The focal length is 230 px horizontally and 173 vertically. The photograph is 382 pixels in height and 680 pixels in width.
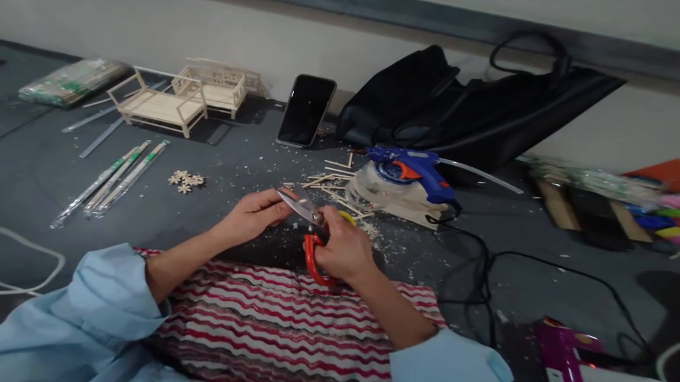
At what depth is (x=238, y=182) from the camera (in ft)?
1.260

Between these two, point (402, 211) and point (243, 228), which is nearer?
point (243, 228)

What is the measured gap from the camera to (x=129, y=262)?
0.202 m

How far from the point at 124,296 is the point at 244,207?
0.551 ft

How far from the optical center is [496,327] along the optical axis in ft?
1.286

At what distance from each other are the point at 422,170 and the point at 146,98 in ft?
1.738

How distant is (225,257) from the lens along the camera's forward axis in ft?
0.987

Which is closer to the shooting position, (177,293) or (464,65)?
(177,293)

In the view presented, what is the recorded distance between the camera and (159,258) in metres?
0.219

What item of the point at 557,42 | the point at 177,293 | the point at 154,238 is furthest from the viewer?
the point at 557,42

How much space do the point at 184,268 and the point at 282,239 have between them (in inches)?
5.91

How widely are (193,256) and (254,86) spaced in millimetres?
530

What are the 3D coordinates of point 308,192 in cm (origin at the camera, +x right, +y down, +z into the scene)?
(-5.9, 0.5, 41.7)

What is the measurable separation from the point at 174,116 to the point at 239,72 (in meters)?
0.200

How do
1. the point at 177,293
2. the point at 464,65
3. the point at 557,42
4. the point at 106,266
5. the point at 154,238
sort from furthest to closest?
the point at 464,65 > the point at 557,42 > the point at 154,238 > the point at 177,293 > the point at 106,266

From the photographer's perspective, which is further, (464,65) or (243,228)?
(464,65)

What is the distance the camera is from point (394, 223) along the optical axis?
445mm

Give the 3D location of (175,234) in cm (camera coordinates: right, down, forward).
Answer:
(-24.3, 8.7, 29.3)

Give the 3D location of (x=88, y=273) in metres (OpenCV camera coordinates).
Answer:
(-0.265, 0.118, 0.181)

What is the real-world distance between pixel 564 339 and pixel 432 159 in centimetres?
35.3

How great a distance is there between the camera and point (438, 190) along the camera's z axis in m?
0.325

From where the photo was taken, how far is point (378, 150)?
34.0 centimetres

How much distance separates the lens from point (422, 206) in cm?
49.6
